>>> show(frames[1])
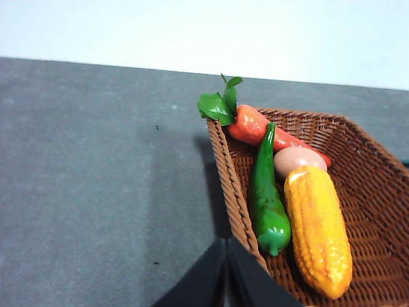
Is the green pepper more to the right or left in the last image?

Right

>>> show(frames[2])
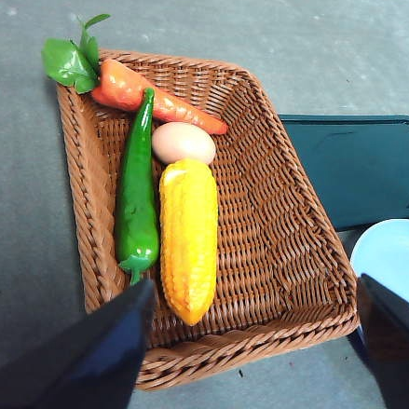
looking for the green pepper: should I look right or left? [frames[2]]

Left

